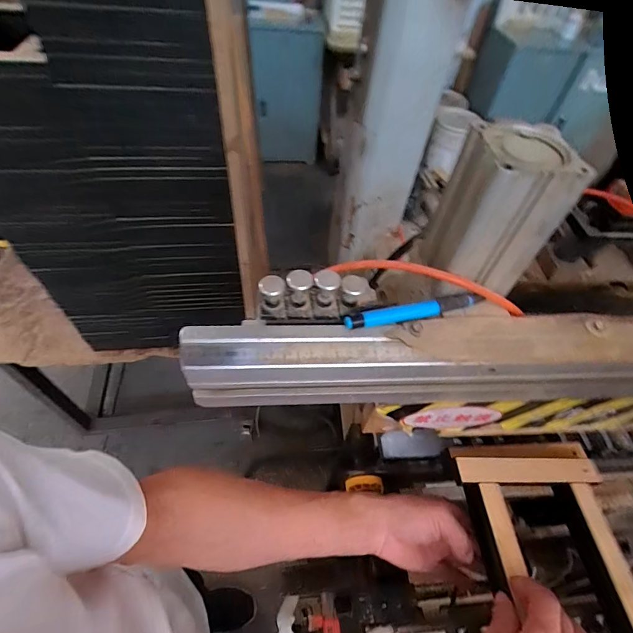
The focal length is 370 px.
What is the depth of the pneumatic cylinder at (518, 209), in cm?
28.8
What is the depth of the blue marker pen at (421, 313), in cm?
30.2
